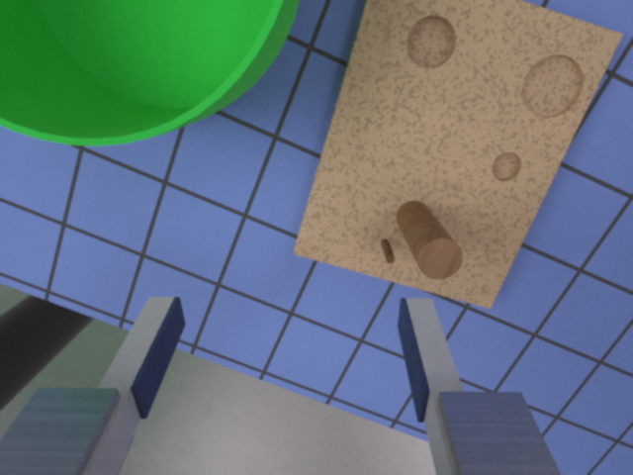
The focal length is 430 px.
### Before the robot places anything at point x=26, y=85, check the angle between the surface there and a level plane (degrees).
87

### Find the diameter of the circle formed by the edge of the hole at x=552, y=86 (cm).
3

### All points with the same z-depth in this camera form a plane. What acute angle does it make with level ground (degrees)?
20

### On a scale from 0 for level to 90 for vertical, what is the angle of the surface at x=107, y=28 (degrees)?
0

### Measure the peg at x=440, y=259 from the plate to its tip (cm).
6

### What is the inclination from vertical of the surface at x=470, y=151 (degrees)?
90

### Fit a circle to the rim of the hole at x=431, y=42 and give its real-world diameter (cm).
2

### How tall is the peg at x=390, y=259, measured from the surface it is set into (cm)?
2

